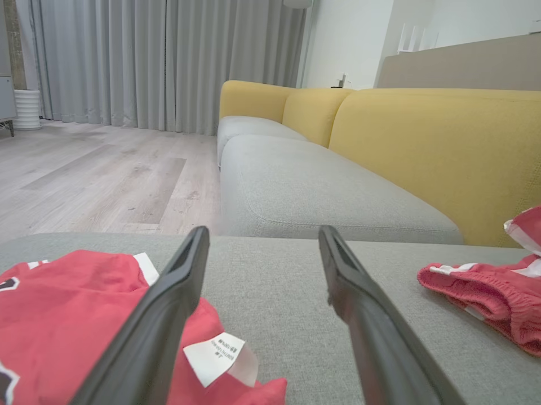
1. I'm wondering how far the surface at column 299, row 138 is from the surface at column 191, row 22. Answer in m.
2.287 m
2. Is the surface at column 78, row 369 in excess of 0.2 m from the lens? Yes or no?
no
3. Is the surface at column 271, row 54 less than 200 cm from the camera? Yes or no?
no
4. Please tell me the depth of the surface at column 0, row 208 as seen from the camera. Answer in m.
1.081 m
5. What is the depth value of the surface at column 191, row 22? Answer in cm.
303.0 cm
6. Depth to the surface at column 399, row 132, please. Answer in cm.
102.4 cm
